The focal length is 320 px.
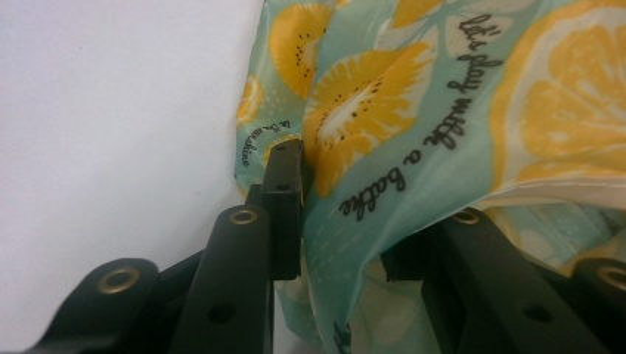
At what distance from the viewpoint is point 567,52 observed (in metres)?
0.071

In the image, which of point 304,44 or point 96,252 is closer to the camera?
point 96,252

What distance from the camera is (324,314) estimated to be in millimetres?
84

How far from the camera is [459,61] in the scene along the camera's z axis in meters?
0.077

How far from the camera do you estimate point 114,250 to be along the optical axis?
123 millimetres

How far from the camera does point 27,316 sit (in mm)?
111

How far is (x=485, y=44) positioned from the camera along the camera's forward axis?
0.247 feet

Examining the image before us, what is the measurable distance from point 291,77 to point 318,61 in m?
0.016

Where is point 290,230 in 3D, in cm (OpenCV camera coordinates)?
(-0.6, 1.4, 8.4)

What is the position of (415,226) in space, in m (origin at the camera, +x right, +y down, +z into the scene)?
(0.024, 0.011, 0.074)

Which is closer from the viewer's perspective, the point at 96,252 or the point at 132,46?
the point at 96,252

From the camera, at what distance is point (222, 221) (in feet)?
0.247

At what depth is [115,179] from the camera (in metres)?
0.136

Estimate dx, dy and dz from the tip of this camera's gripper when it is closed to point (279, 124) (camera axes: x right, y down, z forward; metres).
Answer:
(-0.019, -0.018, 0.031)

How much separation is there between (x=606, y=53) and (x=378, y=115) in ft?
0.169

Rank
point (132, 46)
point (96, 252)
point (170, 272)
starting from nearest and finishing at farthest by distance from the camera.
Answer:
point (170, 272) < point (96, 252) < point (132, 46)

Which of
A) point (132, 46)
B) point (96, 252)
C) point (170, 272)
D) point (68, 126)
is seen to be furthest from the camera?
point (132, 46)

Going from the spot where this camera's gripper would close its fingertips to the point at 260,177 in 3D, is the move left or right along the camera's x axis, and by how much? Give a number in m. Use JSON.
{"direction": "left", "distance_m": 0.024}

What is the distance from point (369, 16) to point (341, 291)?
0.113m

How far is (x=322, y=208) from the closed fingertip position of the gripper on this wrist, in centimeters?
2.2

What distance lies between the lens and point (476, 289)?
0.057m

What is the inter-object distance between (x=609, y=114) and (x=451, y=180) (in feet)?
0.126

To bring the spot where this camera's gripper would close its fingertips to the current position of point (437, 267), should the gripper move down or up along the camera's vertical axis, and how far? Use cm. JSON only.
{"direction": "down", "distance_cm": 2.6}

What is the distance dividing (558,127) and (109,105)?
0.566 ft

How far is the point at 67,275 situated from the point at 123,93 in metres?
0.085

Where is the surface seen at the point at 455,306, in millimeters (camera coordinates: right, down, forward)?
(31, 28, 68)

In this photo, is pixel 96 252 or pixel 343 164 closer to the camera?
pixel 343 164
